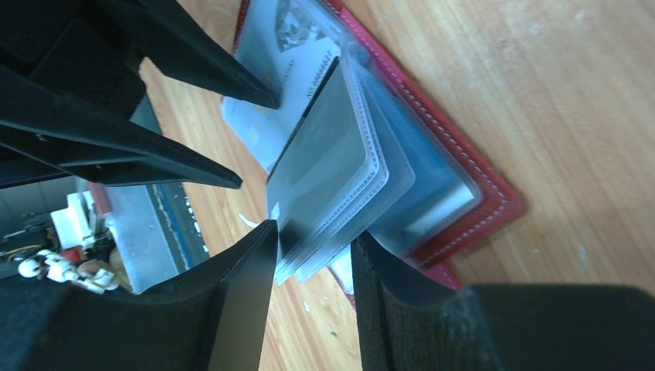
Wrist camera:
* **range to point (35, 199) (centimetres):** 347.2
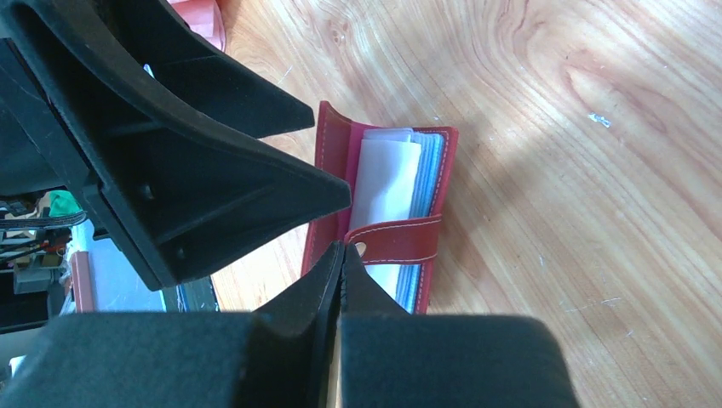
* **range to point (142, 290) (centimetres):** 52.7
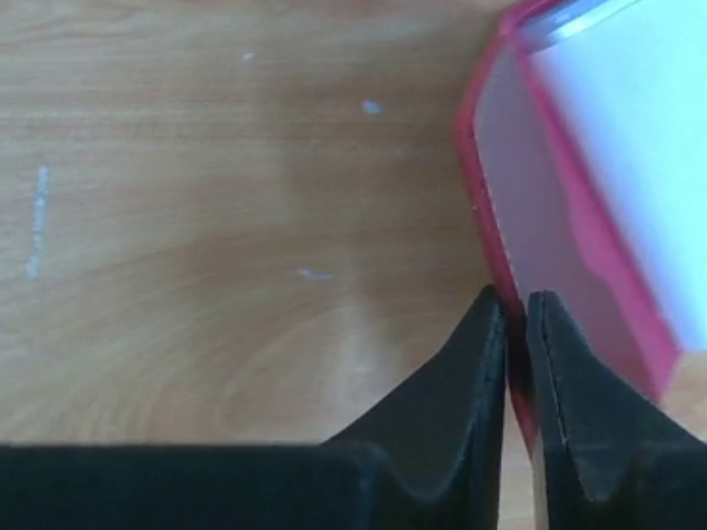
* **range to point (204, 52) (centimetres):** 17.8
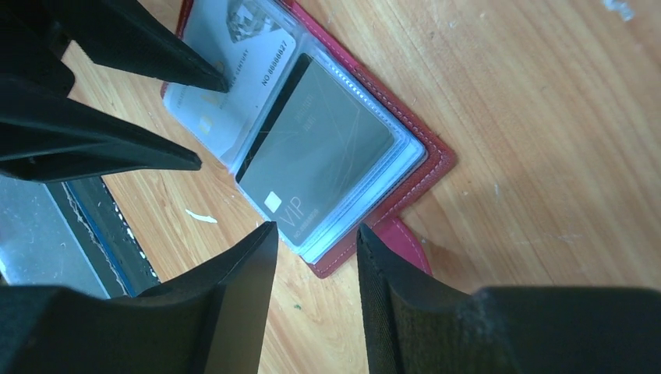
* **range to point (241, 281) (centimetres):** 8.7
